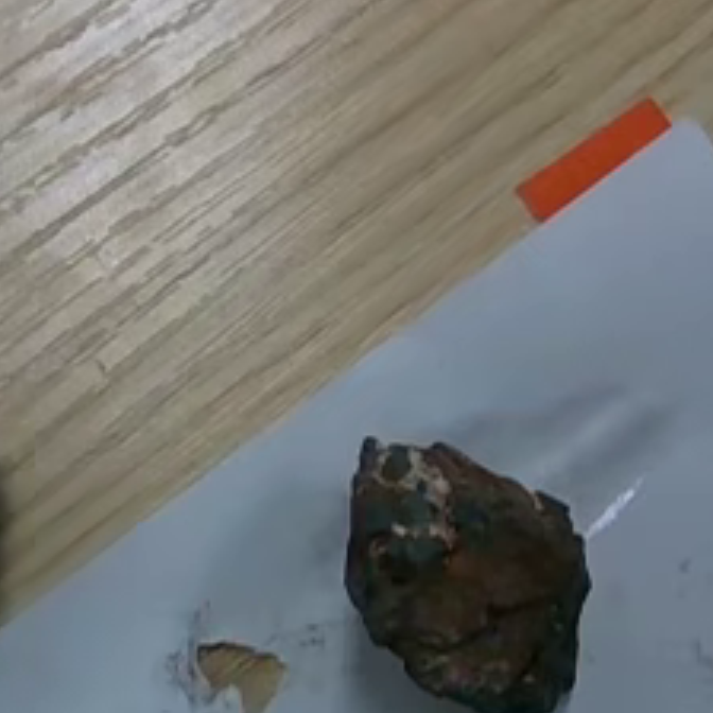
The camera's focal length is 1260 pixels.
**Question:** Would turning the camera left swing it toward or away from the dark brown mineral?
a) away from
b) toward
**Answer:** a)

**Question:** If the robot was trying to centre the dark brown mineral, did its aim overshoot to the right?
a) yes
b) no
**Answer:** b)

